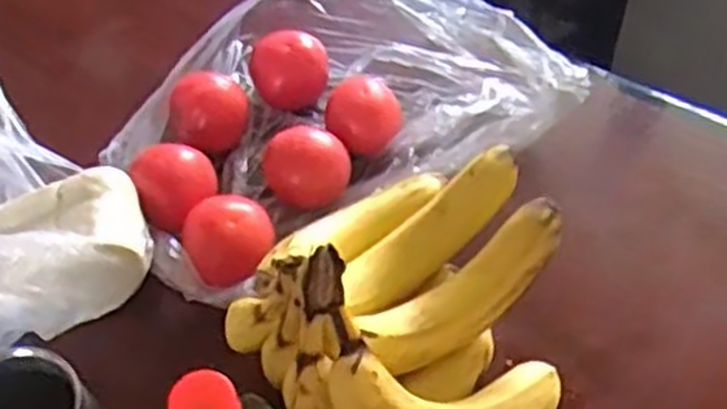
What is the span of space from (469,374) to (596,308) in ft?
0.362

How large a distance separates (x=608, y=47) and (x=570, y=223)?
603 mm

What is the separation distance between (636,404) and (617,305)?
7.1 cm

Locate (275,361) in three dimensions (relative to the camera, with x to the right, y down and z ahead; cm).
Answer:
(-4.7, 8.5, 47.3)

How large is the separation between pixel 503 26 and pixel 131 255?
32.1 cm

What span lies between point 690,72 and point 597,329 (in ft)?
2.578

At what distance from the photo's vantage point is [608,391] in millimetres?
535

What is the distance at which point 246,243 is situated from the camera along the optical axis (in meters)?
0.557

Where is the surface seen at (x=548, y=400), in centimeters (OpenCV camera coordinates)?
(10.8, 11.5, 51.0)

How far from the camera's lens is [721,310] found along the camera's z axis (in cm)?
56.5

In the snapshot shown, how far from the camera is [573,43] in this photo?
1174 millimetres

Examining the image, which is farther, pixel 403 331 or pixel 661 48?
pixel 661 48

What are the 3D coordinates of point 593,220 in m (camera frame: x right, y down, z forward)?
(0.165, 0.011, 0.623)

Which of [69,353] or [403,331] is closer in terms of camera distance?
[403,331]

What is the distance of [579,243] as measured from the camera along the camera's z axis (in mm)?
611

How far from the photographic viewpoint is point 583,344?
557mm

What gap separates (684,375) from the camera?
54.1 cm

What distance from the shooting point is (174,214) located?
0.590m

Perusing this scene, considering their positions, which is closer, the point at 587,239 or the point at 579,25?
the point at 587,239

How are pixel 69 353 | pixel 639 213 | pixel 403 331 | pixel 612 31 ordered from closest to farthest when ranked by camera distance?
pixel 403 331, pixel 69 353, pixel 639 213, pixel 612 31

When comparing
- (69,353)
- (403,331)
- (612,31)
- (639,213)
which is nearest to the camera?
(403,331)

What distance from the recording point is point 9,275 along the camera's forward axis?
1.677ft

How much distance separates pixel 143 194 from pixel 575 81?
1.013ft
